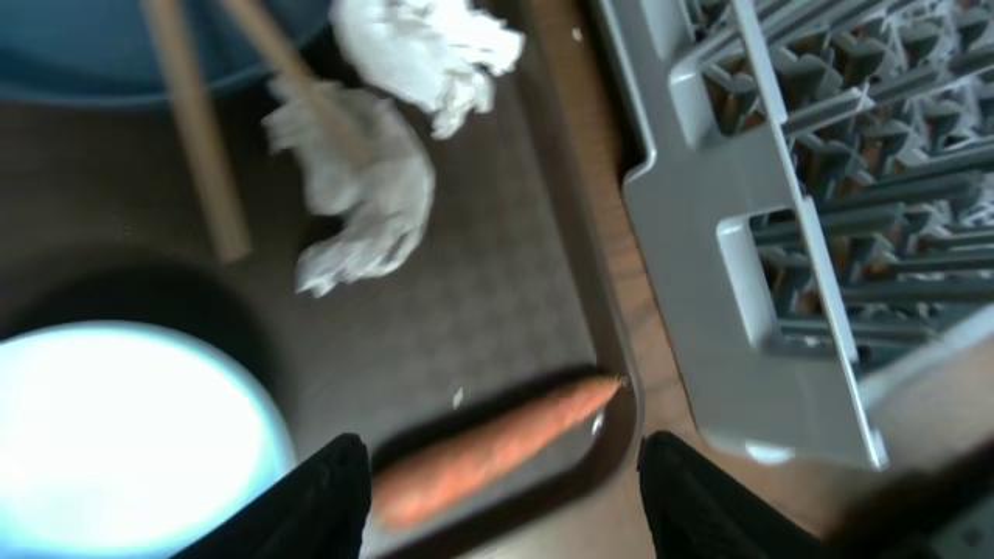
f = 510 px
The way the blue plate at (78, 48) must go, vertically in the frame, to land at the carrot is down.
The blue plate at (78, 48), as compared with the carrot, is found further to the left in the image.
